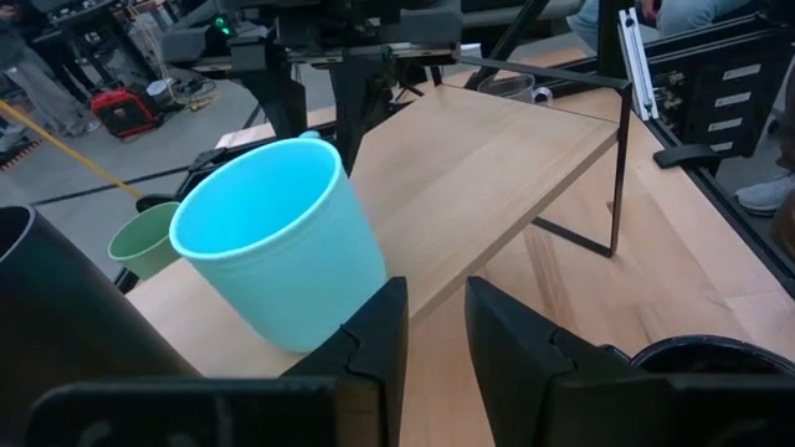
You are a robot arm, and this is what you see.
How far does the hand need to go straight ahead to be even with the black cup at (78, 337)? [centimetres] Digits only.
2.5
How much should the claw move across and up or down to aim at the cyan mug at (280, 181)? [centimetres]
7.8 left / 0.3 up
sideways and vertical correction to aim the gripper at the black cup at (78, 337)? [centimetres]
12.7 left / 3.1 down
